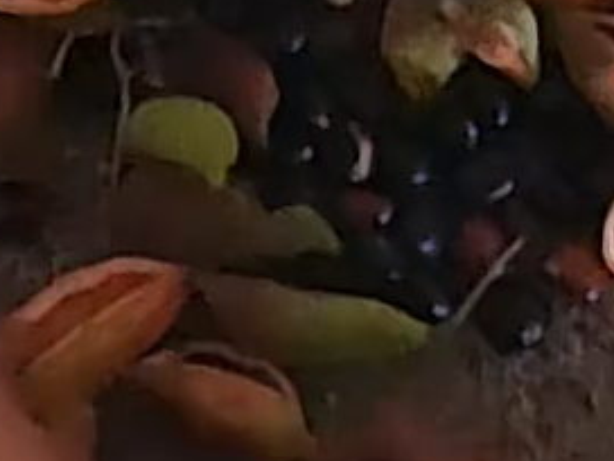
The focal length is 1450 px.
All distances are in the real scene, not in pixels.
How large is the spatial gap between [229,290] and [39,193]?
80 mm

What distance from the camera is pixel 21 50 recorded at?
19.69 inches

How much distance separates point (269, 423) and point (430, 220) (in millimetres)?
92

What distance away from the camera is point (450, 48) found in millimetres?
505

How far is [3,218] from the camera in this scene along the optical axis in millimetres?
509

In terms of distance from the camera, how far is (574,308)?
51.7cm

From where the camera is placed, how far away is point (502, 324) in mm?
521

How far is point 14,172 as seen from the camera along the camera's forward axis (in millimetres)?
509

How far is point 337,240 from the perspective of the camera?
0.502 m

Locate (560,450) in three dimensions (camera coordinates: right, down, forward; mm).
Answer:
(93, 81, 526)

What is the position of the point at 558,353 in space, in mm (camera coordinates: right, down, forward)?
(92, 45, 524)

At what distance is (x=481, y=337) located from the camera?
52.2 centimetres

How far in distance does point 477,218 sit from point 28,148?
161 millimetres

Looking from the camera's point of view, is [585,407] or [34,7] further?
[585,407]

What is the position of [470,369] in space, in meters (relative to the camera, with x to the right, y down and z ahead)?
(0.059, 0.050, 0.520)

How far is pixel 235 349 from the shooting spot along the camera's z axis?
19.67 inches

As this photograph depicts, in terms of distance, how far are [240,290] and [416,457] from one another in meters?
0.082

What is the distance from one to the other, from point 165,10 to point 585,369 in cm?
19.9
